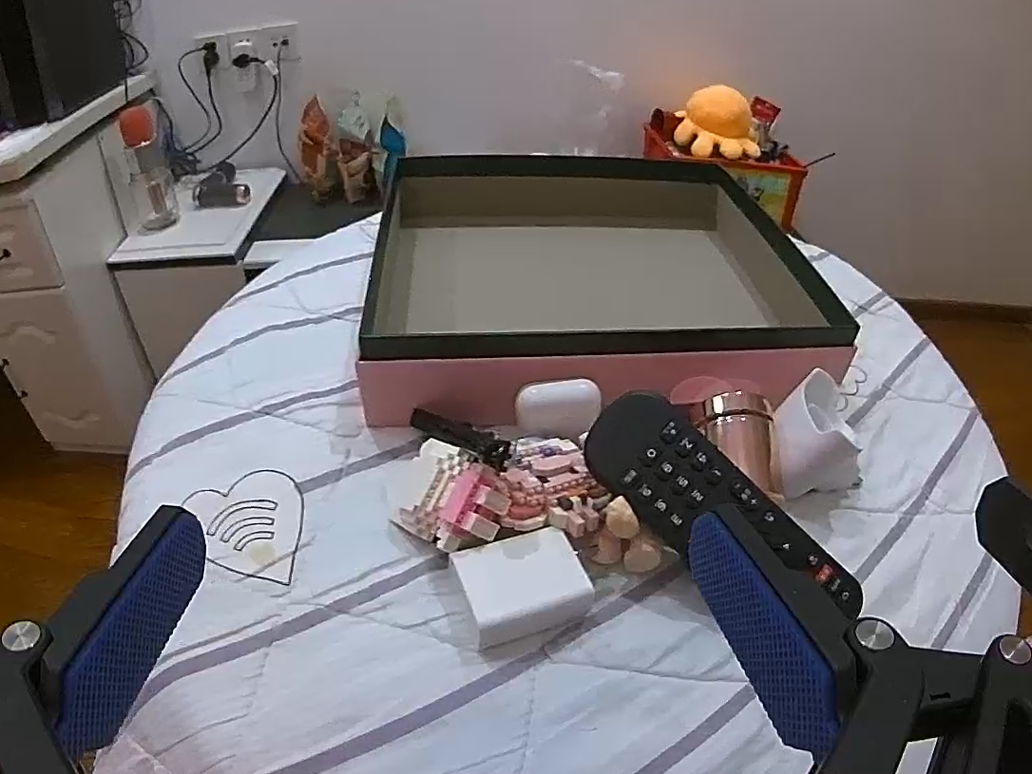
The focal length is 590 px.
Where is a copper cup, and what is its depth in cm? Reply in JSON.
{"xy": [737, 420], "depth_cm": 25.1}
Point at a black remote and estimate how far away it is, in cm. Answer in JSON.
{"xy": [704, 486], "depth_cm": 21.9}
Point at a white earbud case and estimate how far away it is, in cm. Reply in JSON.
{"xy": [557, 403], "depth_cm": 27.8}
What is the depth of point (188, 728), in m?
0.180
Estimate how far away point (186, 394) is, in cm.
33.1
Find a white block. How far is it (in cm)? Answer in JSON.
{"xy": [521, 588], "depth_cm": 21.4}
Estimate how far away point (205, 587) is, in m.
0.231
